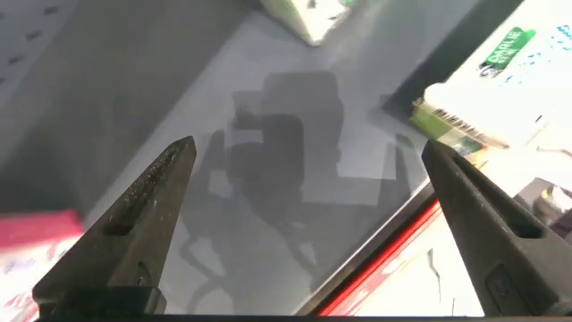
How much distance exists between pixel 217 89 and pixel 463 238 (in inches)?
6.29

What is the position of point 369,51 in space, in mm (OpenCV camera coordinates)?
(46, -64, 165)

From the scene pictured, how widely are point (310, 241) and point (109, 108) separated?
0.589 feet

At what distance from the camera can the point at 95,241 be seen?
0.075 metres

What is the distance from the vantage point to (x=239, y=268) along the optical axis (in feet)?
0.574

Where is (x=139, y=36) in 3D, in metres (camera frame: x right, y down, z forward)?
(-0.111, -0.096, 0.215)

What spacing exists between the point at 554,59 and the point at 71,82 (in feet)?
1.003

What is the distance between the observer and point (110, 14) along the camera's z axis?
22.5 centimetres

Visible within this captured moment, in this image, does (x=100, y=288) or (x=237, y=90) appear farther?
(x=237, y=90)

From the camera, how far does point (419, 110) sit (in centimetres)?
13.9

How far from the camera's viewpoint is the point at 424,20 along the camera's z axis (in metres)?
0.158

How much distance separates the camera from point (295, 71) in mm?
177

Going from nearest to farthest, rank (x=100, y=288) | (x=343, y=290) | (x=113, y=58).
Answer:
(x=100, y=288) → (x=343, y=290) → (x=113, y=58)

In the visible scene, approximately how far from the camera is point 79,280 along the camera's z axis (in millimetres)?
65

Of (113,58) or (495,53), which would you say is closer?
(495,53)

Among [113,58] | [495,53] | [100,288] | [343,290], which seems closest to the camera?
[100,288]

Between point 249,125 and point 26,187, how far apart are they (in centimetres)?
20.7

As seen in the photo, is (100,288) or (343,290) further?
(343,290)

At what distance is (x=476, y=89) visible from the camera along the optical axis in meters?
0.119

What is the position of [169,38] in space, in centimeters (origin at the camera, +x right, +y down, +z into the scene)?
(-8.6, -9.0, 20.7)

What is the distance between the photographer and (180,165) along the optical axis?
0.114m

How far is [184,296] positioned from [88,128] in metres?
0.148

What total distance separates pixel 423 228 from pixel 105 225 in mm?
143
